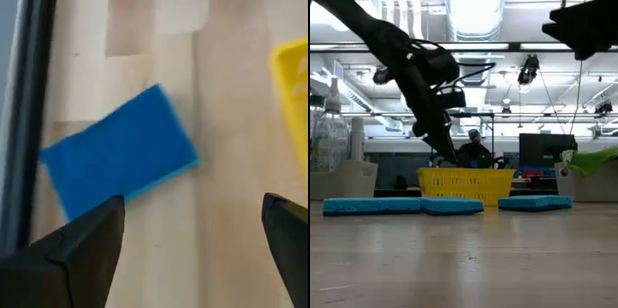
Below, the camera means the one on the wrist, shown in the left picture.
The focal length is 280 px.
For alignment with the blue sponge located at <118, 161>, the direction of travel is left.
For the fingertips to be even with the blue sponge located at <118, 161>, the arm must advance 3.1 inches.
